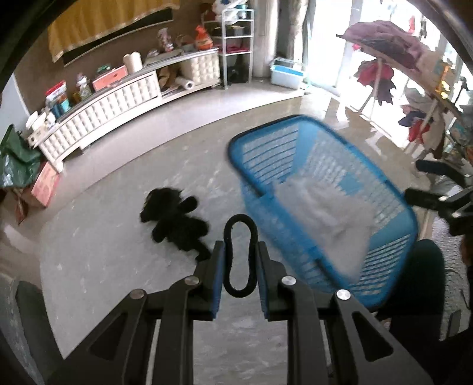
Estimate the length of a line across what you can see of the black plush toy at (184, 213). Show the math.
Physical span ≈ 8.2 cm
Edge pixels: (170, 242), (193, 195)
Apparent span = √((193 − 170)² + (242 − 195)²) = 52 px
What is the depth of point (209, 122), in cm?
116.5
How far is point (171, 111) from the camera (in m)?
1.25
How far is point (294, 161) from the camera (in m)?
0.33
